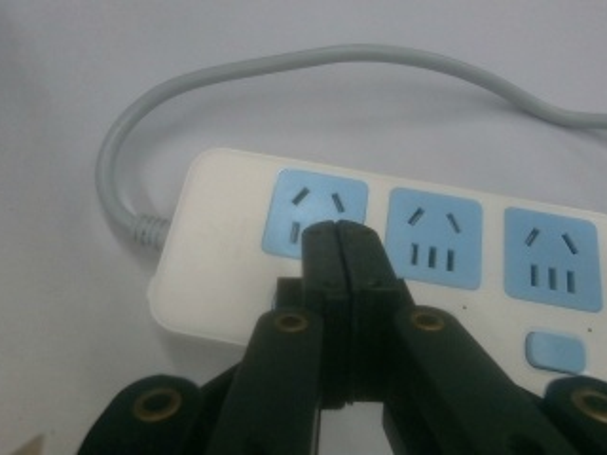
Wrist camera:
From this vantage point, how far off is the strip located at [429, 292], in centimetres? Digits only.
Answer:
14.1
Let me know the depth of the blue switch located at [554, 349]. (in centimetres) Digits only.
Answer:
13.4
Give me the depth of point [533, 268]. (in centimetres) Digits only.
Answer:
14.6
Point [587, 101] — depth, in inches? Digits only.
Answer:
8.4
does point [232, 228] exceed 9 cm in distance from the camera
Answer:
Yep.
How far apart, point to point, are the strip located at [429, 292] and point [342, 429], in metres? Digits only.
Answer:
0.060
